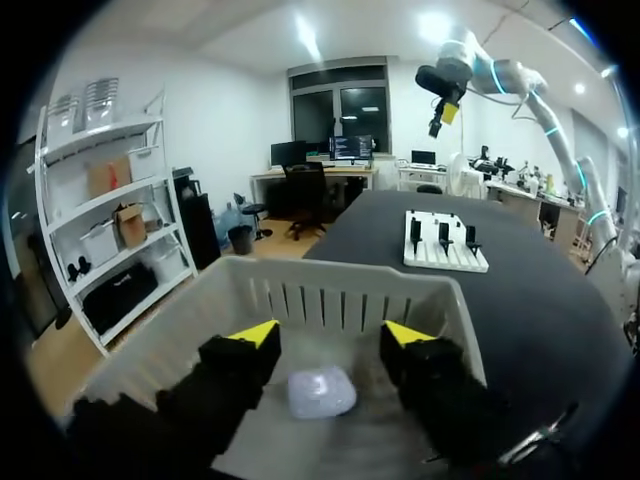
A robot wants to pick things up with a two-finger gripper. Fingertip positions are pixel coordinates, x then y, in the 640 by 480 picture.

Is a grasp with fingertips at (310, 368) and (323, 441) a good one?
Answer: Yes

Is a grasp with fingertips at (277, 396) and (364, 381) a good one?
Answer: Yes

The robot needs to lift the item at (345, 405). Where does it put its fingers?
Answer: [[273, 388], [375, 413]]

